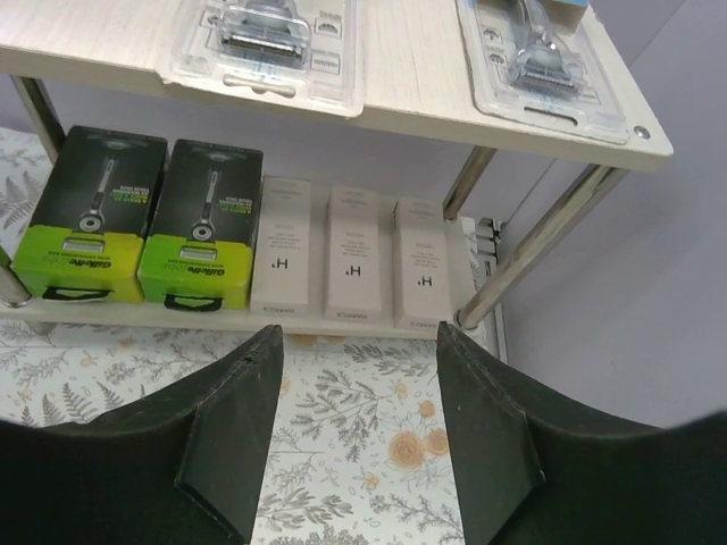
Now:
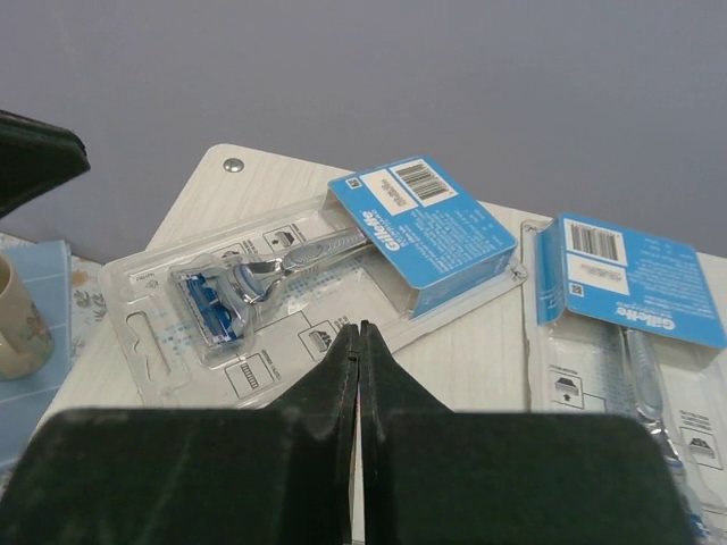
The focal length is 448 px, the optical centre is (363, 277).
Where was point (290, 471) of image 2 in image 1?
on the gripper
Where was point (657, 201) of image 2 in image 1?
out of view
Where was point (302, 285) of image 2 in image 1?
out of view
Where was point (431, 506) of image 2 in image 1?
on the gripper
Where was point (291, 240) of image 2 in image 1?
out of view
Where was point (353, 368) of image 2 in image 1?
on the gripper
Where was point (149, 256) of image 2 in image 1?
out of view
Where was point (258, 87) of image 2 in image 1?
out of view
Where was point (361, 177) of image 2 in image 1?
out of view
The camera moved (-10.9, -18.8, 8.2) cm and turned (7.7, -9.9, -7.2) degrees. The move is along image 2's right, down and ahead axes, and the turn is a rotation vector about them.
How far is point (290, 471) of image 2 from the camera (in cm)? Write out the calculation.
Same point in image 1: it moves with the camera, so can't triangulate
Depth by eye ~ 3.6 cm
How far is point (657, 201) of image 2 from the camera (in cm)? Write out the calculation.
Same point in image 1: out of view, so can't triangulate
Depth by eye ~ 35.3 cm
